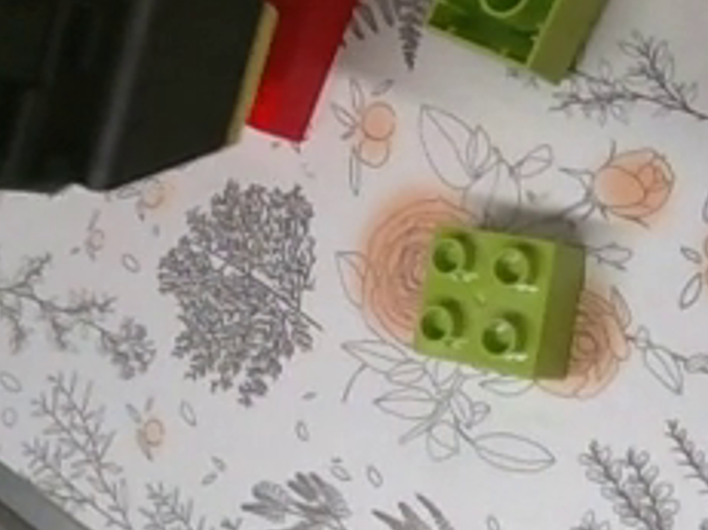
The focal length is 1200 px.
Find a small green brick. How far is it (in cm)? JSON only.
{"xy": [504, 289], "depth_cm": 27.2}
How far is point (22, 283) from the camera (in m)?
0.398
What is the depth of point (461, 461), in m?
0.295
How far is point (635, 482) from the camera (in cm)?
26.9
